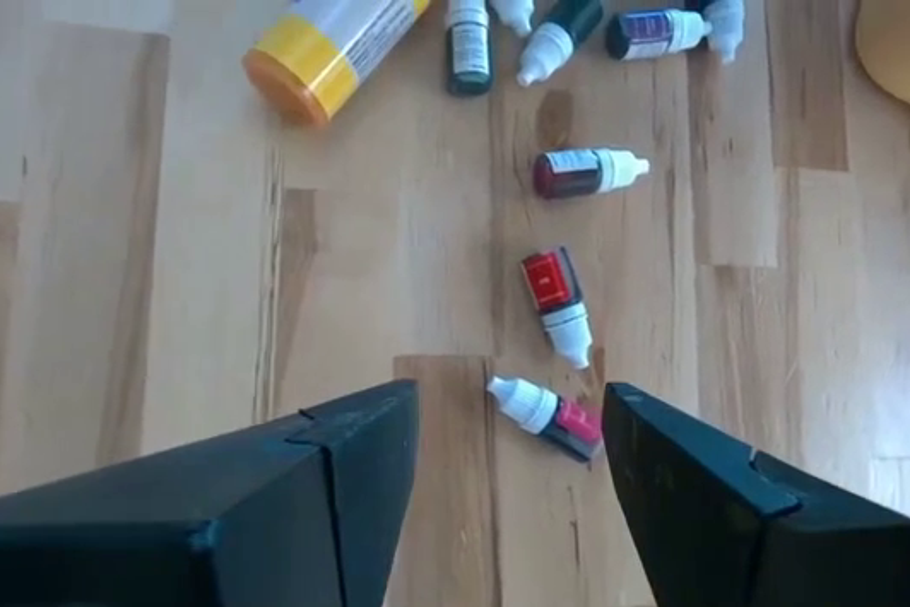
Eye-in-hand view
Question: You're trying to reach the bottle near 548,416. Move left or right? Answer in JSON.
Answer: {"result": "right"}

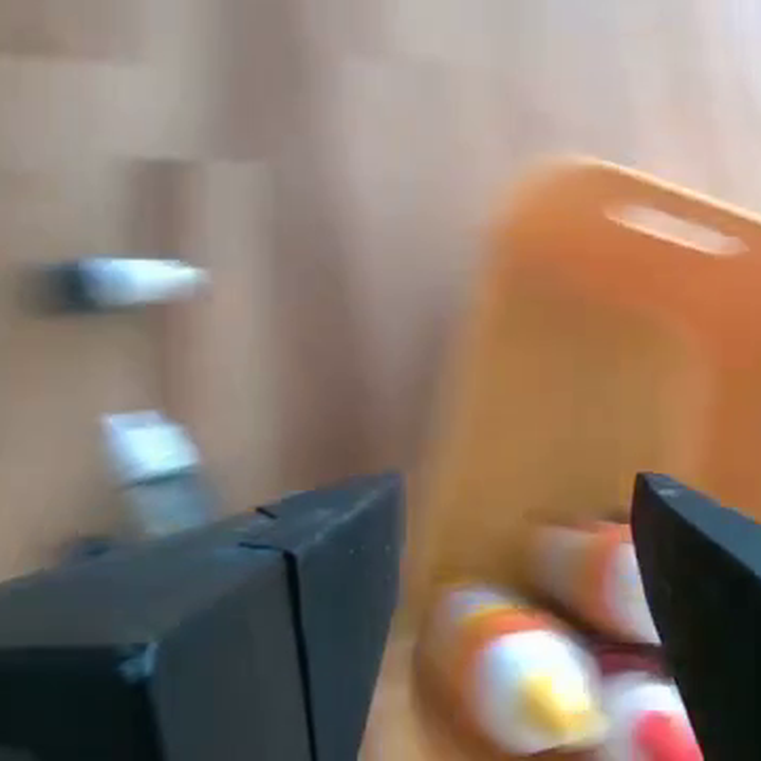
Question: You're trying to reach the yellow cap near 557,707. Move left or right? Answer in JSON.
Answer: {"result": "right"}

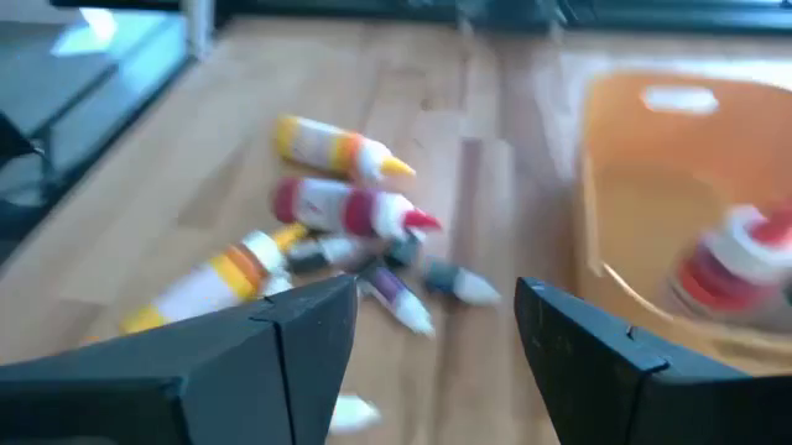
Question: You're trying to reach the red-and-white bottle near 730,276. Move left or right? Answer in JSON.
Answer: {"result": "right"}

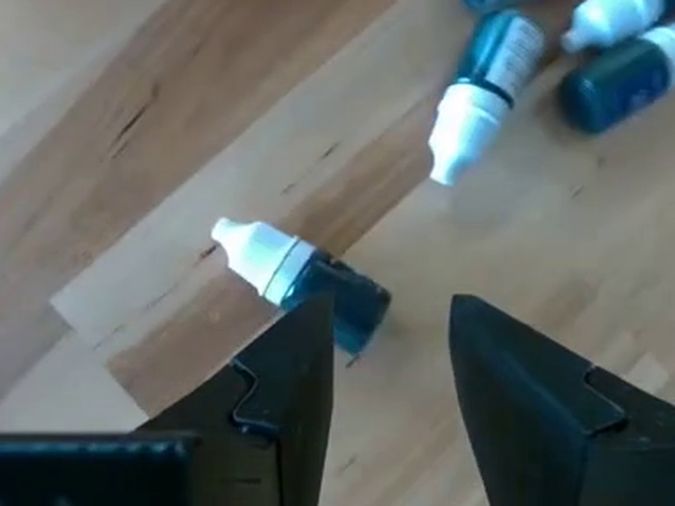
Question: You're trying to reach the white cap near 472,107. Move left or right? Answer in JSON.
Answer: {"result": "right"}

